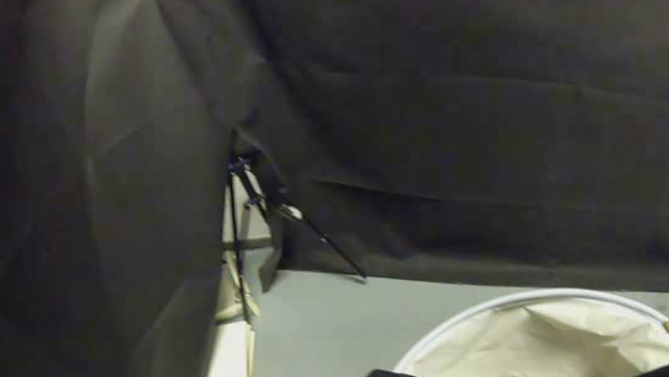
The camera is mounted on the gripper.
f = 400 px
1. How far off is pixel (188, 235) from whoever took this picture? [centimeters]
82.0 centimeters
2. camera to pixel (501, 193) distance pls
[centimeters]
81.0 centimeters
3. is there a grey floor here
yes
4. Find the round white laundry hamper. Give the pixel, then the depth in centimeters.
(540, 299), 39.7 centimeters
